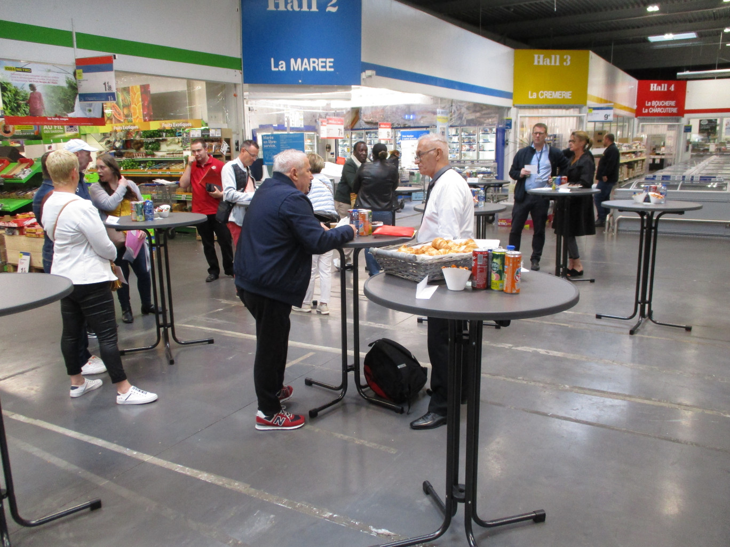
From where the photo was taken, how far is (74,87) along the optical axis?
21.2 ft

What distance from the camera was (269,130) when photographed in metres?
9.94

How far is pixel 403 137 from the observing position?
48.6 feet

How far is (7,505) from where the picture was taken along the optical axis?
8.06 ft

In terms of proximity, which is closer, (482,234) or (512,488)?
(512,488)

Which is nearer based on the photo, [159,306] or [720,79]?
[159,306]

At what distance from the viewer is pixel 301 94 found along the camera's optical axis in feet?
28.7

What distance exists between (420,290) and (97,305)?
2.06 m

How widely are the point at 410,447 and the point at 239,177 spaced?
398 centimetres

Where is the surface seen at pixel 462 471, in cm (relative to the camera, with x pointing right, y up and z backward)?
(48, -97, -269)

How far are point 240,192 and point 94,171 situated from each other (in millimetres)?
2757

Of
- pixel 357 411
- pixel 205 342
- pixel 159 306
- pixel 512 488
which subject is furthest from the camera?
pixel 159 306

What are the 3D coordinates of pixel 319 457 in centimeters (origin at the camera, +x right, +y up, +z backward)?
(-23, -94, -279)

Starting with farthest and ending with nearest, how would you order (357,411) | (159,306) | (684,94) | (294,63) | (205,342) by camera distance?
(684,94)
(294,63)
(159,306)
(205,342)
(357,411)

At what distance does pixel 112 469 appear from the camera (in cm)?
271

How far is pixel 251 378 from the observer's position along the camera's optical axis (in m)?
3.77

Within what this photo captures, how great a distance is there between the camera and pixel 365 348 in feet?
14.2

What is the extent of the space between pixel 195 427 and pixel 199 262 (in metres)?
4.86

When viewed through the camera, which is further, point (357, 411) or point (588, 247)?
point (588, 247)

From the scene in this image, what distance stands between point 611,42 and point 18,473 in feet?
74.6

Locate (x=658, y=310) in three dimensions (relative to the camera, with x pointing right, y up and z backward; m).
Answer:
(2.79, -0.35, -5.21)

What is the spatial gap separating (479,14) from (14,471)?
15021 millimetres

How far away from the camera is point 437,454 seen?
2789 mm
